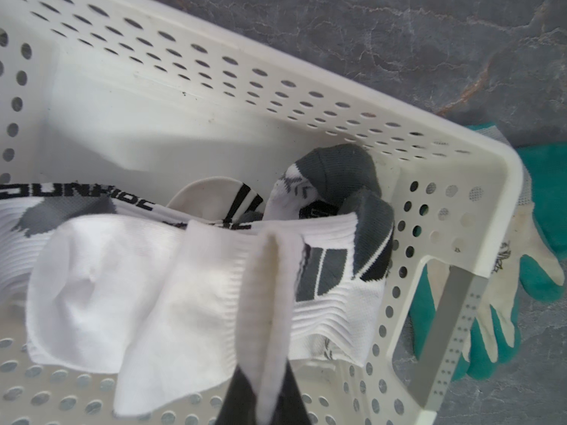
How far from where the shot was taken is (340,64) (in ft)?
0.661

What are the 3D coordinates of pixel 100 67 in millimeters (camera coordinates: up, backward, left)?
(91, -159, 123)

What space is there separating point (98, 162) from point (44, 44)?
0.228 feet

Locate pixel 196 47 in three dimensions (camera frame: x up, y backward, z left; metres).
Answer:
(0.071, -0.113, 0.040)

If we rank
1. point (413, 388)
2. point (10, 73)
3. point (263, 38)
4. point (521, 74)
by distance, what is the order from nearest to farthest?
point (10, 73)
point (413, 388)
point (263, 38)
point (521, 74)

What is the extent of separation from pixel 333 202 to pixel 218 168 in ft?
0.284

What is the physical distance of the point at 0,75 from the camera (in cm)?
12.2

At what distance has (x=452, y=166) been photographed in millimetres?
173

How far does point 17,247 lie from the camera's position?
139 millimetres

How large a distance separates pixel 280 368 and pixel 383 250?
4.50 inches

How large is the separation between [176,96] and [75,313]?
0.141 m

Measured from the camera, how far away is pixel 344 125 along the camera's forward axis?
6.28 inches

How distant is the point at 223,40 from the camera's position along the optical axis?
0.106 meters

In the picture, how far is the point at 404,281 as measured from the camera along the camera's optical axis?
0.191 metres

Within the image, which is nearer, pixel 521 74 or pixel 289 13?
pixel 289 13

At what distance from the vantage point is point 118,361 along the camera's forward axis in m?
0.134

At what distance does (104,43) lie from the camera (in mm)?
133

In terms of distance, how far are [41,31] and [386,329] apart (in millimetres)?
285

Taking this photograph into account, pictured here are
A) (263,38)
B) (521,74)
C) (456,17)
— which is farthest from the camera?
(521,74)

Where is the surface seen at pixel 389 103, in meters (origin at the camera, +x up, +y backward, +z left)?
(0.049, -0.127, -0.050)

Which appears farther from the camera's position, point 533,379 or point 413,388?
point 533,379

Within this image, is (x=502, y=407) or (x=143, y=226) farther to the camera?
(x=502, y=407)

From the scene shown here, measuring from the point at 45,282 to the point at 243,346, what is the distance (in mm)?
122
